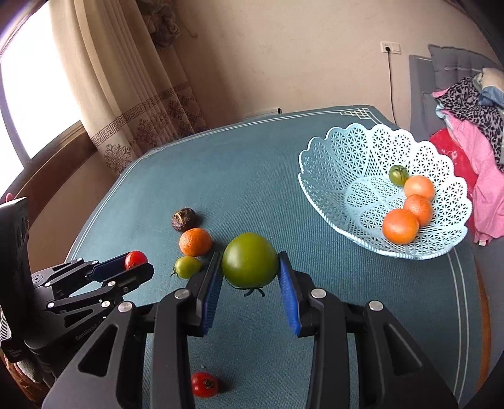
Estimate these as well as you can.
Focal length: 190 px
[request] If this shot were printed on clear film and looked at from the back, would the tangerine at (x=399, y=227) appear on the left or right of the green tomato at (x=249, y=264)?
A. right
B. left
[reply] B
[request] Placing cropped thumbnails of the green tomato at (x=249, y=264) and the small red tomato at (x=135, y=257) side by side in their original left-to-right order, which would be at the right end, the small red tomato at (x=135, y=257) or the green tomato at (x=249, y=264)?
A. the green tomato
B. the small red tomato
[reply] A
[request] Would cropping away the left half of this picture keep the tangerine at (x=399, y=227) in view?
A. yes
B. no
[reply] A
